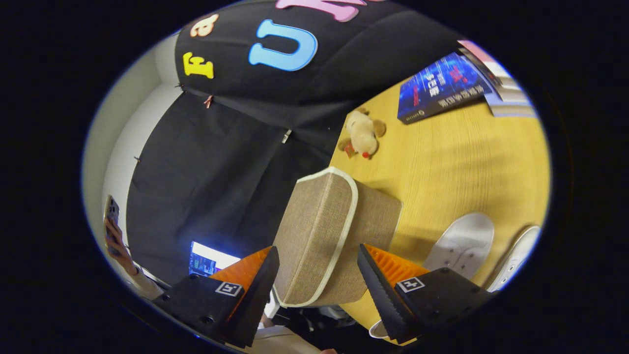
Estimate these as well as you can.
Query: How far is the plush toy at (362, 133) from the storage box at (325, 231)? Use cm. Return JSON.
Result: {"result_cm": 35.8}
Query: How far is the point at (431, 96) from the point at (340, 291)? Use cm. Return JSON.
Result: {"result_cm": 47.2}
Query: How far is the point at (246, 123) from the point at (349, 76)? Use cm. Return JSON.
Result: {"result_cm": 79.9}
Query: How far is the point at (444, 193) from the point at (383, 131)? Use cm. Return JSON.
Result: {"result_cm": 29.4}
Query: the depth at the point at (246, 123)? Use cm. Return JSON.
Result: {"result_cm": 100.3}
